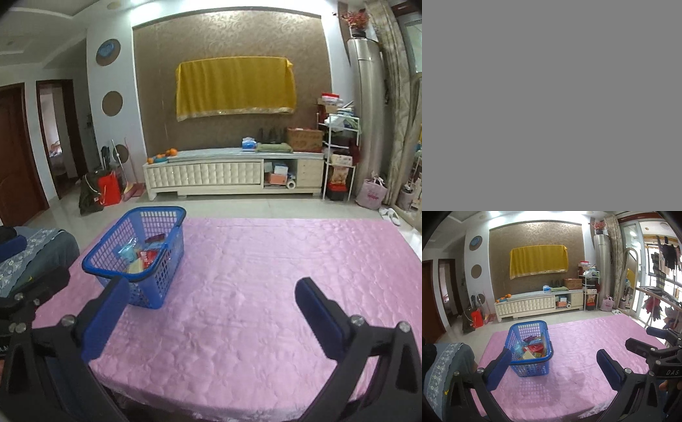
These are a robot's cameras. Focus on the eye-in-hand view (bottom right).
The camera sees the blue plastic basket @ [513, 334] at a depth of 39.6 cm.
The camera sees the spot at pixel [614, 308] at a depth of 169.6 cm.
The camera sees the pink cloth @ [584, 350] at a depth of 38.2 cm.
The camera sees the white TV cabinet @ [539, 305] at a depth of 155.0 cm.
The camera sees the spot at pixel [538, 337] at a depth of 41.9 cm.
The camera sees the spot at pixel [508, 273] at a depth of 148.9 cm.
